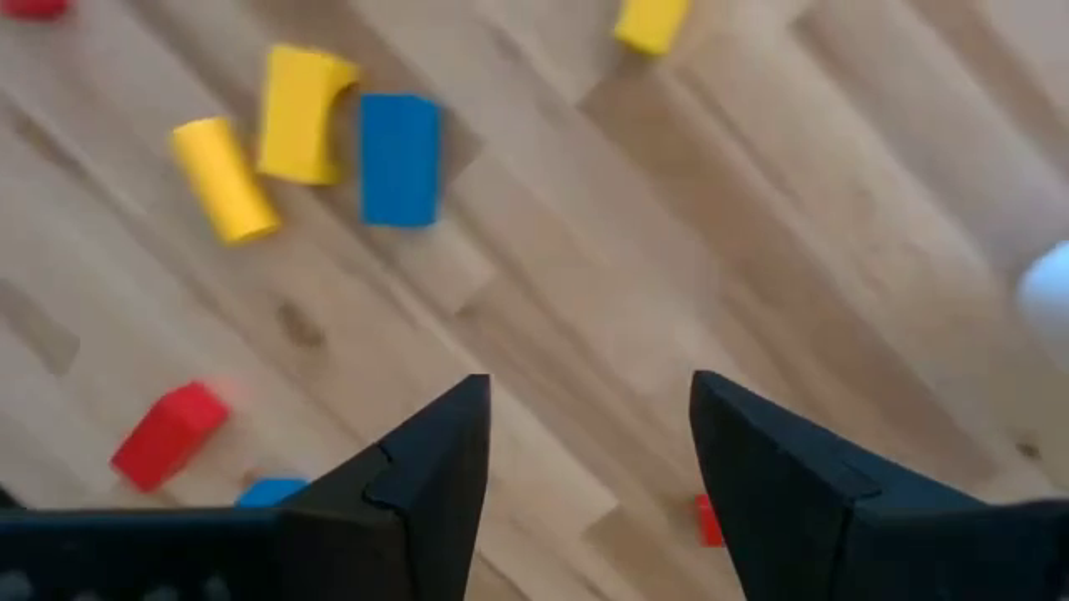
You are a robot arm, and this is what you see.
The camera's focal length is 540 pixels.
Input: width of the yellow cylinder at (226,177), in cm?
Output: roughly 3.0 centimetres
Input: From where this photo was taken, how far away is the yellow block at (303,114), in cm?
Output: roughly 26.3 centimetres
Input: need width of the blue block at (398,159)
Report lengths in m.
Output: roughly 0.038 metres
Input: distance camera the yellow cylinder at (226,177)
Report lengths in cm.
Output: roughly 27.2 centimetres
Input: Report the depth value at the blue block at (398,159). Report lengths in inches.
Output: roughly 10.1 inches
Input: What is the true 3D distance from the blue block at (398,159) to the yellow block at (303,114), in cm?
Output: roughly 5.5 centimetres
